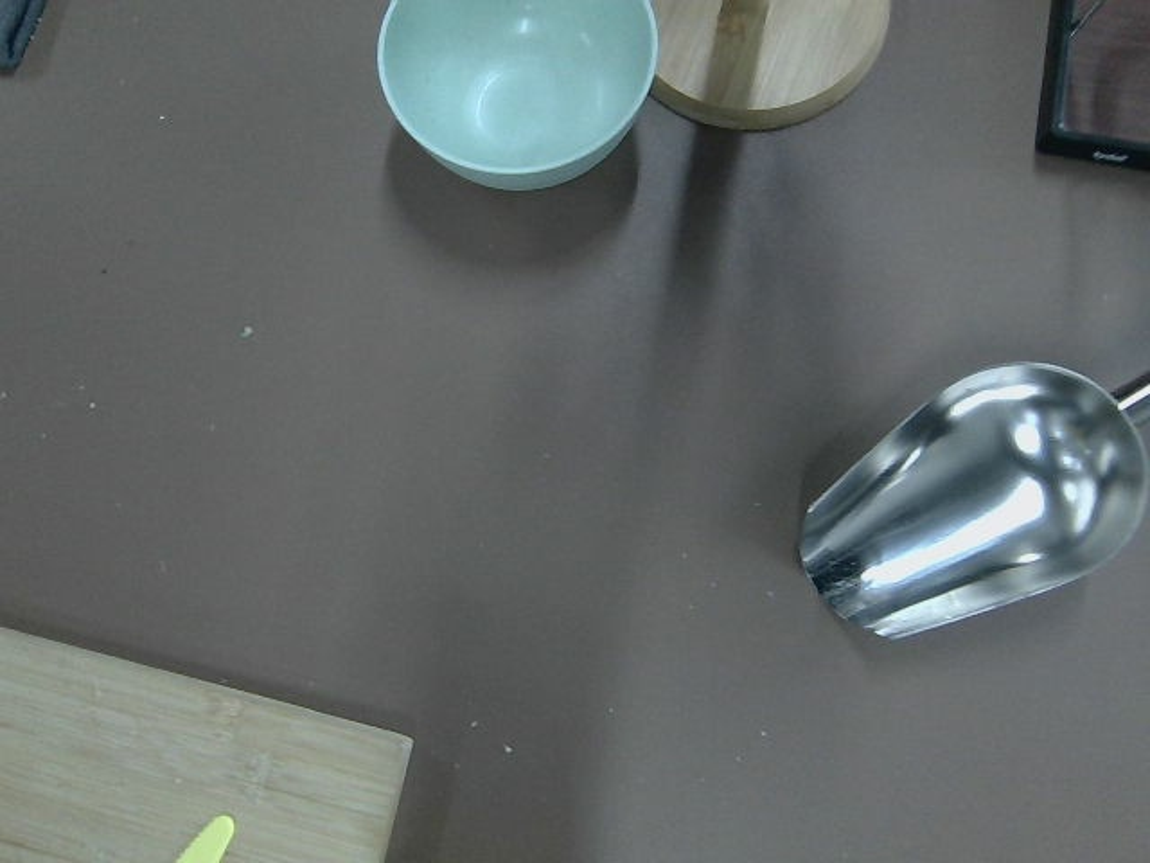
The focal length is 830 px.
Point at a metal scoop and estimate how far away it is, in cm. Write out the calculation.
Pixel: (1008, 486)
Edges: (949, 388), (1018, 598)
Apparent span = √((1018 - 949)² + (598 - 388)²) = 221 px
True span ≈ 9.6 cm
Distance = focal length · true span / apparent span = 830 · 9.6 / 221 = 36.1 cm
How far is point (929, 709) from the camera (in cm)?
38.2
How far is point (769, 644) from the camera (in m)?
0.391
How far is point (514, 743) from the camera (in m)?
0.388
